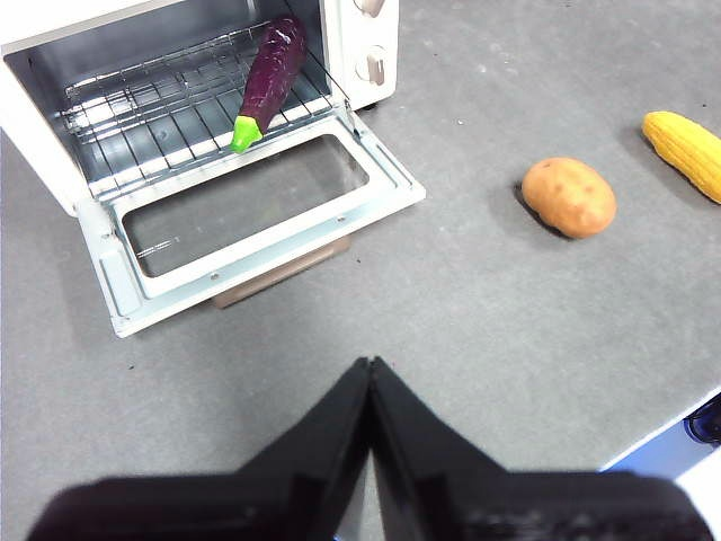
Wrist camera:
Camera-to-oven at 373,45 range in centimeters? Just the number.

51.6

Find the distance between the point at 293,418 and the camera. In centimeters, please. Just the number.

41.2

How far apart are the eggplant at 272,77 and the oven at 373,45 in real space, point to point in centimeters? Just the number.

11.5

